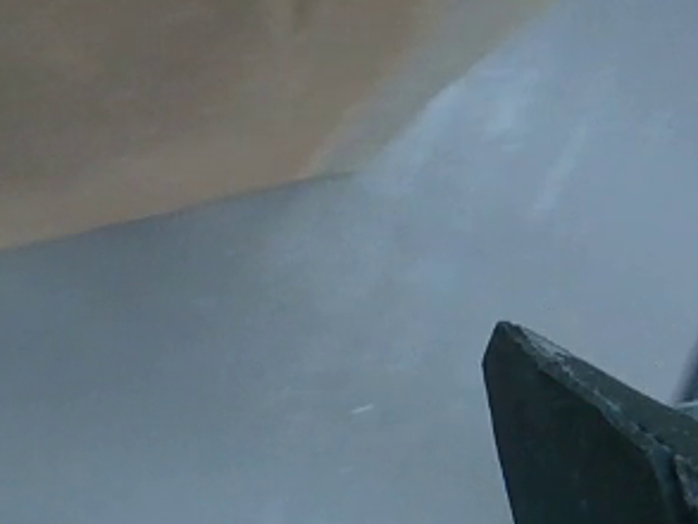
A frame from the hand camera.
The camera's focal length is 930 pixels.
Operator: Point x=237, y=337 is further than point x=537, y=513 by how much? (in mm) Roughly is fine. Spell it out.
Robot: one hundred ninety-six millimetres
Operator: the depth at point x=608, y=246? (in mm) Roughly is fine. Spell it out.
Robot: three hundred fifty-five millimetres
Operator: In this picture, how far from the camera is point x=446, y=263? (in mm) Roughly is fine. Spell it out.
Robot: three hundred forty-five millimetres
